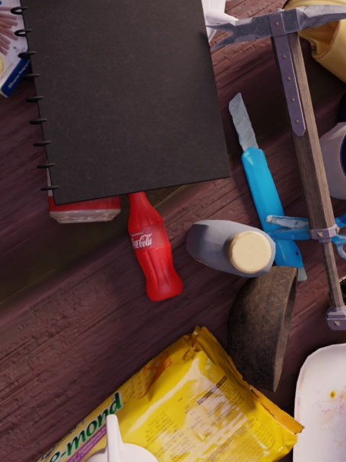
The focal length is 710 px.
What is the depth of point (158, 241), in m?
0.681
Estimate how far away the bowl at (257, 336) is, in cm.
68.6
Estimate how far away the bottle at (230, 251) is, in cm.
65.5
